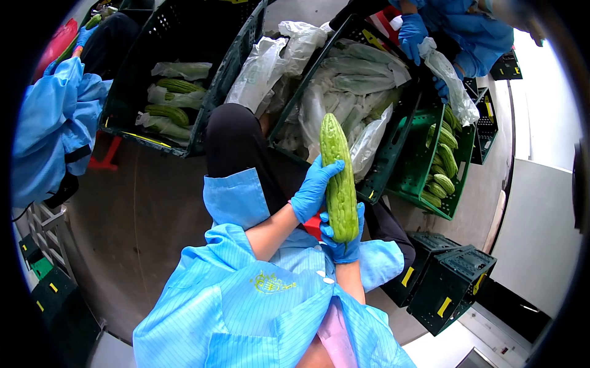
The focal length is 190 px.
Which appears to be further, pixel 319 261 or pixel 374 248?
pixel 374 248

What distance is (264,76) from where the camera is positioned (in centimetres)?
58.2

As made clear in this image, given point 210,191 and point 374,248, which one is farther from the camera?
point 374,248

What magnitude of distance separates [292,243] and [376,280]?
0.309m

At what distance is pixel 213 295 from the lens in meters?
0.164

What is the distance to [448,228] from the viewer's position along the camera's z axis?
120.5 cm

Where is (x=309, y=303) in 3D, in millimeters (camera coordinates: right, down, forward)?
(13, 156, 218)

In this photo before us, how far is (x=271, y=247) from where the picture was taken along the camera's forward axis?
356 mm

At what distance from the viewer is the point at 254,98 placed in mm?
596

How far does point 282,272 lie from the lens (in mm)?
293

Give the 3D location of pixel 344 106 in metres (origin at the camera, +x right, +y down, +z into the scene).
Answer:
(0.170, -0.302, 0.661)

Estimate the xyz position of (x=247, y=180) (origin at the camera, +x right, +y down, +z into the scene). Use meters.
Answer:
(-0.088, -0.010, 0.314)

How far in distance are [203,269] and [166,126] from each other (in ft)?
2.114

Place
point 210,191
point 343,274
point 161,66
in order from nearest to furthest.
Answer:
point 210,191 < point 343,274 < point 161,66

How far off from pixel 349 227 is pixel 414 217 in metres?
0.957

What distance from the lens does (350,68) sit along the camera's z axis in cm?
64.1

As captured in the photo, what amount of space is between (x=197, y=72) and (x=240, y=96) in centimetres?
27.4

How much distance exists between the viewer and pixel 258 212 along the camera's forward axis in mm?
339

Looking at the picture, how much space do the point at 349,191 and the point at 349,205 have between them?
0.029 m

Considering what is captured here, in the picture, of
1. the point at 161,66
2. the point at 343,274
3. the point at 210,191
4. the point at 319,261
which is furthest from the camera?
the point at 161,66

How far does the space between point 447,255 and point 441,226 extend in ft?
1.592

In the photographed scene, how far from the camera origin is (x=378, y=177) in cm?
62.4
